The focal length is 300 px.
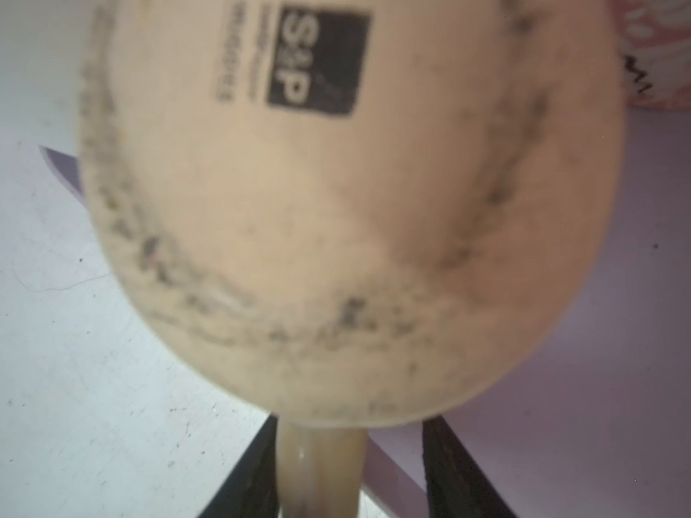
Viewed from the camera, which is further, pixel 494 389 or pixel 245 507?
pixel 494 389

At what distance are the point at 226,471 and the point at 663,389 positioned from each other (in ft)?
0.562

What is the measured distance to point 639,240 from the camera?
0.105m

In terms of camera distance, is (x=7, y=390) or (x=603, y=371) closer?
(x=603, y=371)

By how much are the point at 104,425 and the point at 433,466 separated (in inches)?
5.91

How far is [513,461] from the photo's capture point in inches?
4.46

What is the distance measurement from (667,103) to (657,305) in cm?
6.4

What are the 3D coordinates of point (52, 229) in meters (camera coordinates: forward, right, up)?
(0.144, -0.139, 0.013)

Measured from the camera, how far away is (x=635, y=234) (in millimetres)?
105

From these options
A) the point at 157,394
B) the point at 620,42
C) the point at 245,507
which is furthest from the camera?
the point at 157,394

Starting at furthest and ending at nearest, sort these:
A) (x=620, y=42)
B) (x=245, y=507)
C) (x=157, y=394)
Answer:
1. (x=157, y=394)
2. (x=620, y=42)
3. (x=245, y=507)

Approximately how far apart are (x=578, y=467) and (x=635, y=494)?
20 mm

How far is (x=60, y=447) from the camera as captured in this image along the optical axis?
146mm

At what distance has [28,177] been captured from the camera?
145mm

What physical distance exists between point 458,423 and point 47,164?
0.697ft

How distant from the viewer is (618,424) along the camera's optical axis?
107 millimetres

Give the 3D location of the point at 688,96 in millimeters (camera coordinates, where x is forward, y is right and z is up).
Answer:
(95, 110, 49)

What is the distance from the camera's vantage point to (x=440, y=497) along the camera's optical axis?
0.078 m

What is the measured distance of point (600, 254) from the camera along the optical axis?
0.107m

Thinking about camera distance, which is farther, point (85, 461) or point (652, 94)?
point (85, 461)

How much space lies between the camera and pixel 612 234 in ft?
0.347

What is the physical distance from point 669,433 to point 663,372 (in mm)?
20

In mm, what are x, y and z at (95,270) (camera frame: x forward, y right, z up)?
(141, -116, -5)
